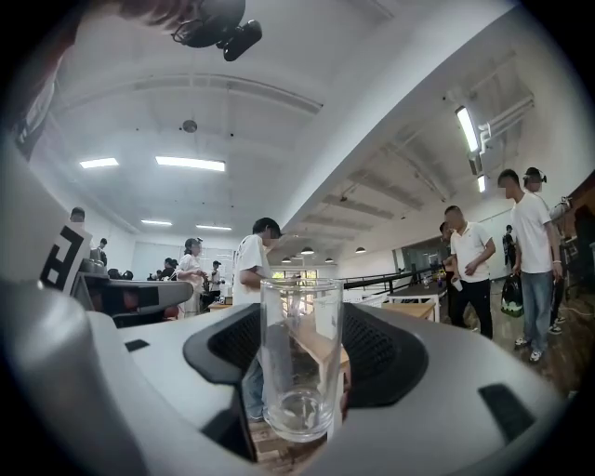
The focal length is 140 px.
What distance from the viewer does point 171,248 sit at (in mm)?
4618

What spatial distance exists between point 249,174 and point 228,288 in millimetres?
2707

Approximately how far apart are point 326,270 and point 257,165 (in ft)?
19.862

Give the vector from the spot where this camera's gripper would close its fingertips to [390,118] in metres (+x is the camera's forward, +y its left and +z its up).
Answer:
(0.660, -0.676, 0.938)

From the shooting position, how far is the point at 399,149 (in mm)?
2241

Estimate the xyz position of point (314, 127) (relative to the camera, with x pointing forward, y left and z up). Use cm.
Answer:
(191.4, -20.4, 172.3)

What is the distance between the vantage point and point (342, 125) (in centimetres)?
128.5

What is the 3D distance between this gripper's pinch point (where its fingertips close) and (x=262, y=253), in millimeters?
807

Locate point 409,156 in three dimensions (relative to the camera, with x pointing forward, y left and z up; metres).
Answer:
(2.438, -2.398, 1.772)

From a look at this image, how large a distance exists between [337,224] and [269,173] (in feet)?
12.776

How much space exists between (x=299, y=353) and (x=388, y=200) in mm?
5850

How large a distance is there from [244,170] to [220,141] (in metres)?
0.930

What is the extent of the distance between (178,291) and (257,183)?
397.2 cm

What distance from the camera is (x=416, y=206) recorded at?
476.7 centimetres

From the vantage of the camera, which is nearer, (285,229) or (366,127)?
(366,127)

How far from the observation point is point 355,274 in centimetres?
663.8

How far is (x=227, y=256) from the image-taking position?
5.330m

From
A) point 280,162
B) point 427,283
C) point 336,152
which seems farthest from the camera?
point 280,162

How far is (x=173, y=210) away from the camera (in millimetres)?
4453

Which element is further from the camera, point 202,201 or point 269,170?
point 202,201

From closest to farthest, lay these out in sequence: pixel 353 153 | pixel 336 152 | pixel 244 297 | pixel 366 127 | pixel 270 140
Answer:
pixel 244 297 < pixel 366 127 < pixel 353 153 < pixel 336 152 < pixel 270 140

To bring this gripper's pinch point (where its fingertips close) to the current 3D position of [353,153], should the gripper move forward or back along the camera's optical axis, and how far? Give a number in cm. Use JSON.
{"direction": "forward", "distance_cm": 103.2}

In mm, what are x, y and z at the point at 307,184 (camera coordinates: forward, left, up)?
(2007, -80, 761)

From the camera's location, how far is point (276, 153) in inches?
108.23

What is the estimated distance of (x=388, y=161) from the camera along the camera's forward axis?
288.6 centimetres

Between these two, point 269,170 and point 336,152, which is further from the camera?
point 269,170

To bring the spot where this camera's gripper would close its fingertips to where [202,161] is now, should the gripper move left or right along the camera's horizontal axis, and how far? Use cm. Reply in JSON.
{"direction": "left", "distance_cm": 152.4}
